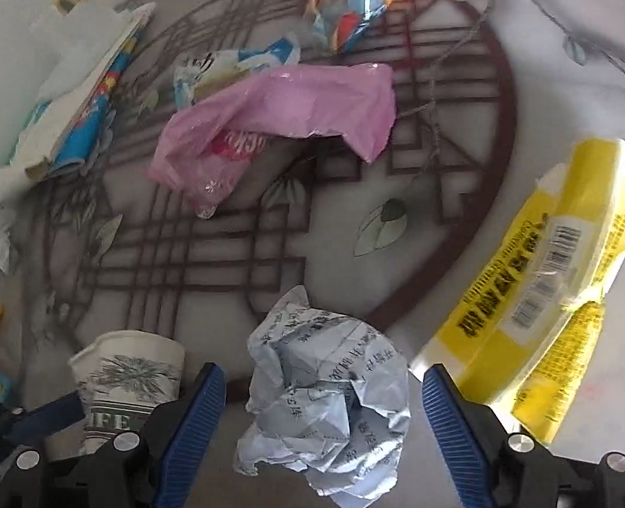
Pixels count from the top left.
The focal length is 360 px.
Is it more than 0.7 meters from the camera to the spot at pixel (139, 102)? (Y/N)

N

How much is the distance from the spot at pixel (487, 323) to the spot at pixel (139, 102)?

Approximately 35.0 centimeters

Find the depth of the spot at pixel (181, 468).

Approximately 7.3 centimeters

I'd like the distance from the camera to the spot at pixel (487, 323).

Approximately 12.1 centimeters

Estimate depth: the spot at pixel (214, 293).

Approximately 19.4 centimeters

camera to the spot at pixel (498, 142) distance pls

Approximately 16.7 centimeters

